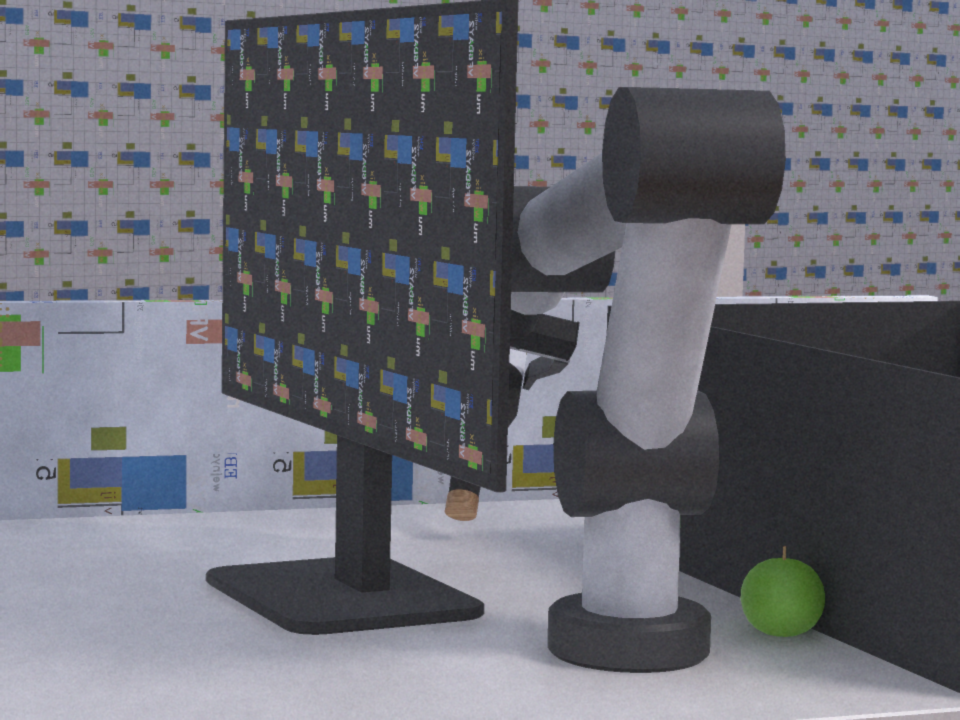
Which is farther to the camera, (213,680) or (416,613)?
(416,613)

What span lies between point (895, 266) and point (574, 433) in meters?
4.786

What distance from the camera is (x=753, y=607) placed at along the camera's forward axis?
1646mm

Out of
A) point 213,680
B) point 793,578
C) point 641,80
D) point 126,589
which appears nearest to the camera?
point 213,680

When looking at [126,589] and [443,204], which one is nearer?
[443,204]

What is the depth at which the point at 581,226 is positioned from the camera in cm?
163.2

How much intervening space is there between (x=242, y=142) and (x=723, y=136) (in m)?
0.628

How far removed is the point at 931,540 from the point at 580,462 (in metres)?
0.256

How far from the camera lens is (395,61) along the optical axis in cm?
162.4

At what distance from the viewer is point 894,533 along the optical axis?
1.581 m

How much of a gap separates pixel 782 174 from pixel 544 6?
4.017 meters

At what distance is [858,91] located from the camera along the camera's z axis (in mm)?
6036

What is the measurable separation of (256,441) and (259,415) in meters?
0.026

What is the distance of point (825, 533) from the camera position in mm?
1669

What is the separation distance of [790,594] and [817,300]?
726 mm

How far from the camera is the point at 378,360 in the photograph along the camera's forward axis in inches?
65.69

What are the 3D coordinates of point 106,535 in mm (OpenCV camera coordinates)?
(-345, 162, 1993)

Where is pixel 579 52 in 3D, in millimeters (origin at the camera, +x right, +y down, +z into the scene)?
(251, -777, 5445)

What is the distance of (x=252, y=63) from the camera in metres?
1.887

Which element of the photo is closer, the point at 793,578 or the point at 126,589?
the point at 793,578

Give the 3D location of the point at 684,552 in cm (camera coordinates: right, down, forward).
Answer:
(17.9, 16.8, 188.5)

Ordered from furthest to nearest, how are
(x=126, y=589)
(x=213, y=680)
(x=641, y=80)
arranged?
(x=641, y=80)
(x=126, y=589)
(x=213, y=680)

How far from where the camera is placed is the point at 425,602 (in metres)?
1.707
